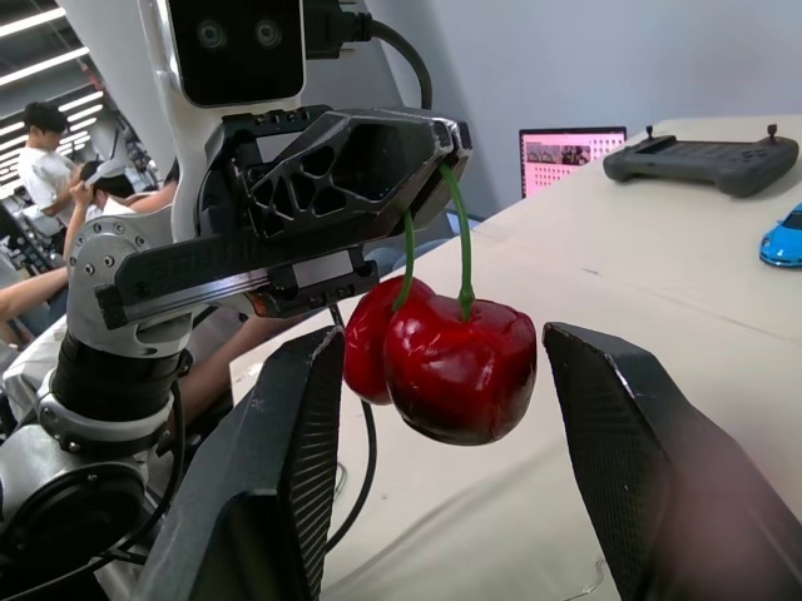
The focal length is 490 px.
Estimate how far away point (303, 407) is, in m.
0.066
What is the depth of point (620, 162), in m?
0.628
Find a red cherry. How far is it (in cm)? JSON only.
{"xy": [460, 376], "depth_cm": 8.4}
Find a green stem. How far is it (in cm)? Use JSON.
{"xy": [466, 297], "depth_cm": 9.3}
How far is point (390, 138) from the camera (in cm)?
8.8
